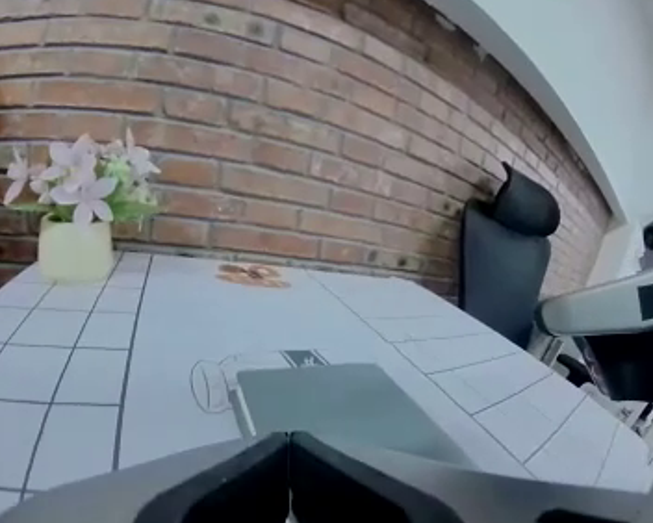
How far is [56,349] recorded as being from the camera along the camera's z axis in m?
0.163

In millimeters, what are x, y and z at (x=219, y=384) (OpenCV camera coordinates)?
(-85, 99, 199)

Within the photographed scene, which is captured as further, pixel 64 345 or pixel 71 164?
pixel 71 164

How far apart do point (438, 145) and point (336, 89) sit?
1.072 feet

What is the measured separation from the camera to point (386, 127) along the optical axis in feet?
2.111

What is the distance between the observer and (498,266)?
0.786m

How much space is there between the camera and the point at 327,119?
0.575 m

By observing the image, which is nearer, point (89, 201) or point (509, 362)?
point (89, 201)

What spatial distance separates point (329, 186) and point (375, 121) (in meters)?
0.192

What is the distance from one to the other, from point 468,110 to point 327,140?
472 millimetres

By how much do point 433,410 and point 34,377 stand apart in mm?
343

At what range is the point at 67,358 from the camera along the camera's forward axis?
0.527 ft

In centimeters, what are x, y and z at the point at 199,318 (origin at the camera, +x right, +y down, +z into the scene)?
(-14.3, 6.3, 28.9)

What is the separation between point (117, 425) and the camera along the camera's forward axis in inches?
5.08

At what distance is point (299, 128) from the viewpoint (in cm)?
55.5

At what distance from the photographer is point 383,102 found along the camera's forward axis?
62.2cm

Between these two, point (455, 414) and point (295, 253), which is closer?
point (455, 414)
